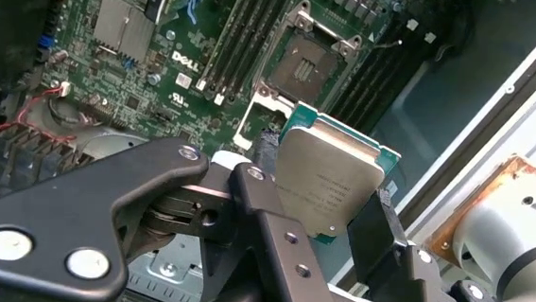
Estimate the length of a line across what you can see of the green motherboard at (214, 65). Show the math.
Actual size ≈ 29.9 cm
Endpoints: (46, 65), (360, 65)
Size in the image = 360 - 46 = 314 px
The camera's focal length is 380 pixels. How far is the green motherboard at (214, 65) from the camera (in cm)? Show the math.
Distance from the camera = focal length × actual size / size in the image = 380 × 29.9 / 314 = 36.2 cm
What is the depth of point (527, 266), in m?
0.370
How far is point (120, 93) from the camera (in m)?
0.367
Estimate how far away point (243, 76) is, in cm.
35.4
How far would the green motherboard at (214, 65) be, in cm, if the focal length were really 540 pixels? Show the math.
Distance from the camera = focal length × actual size / size in the image = 540 × 29.9 / 314 = 51.4 cm
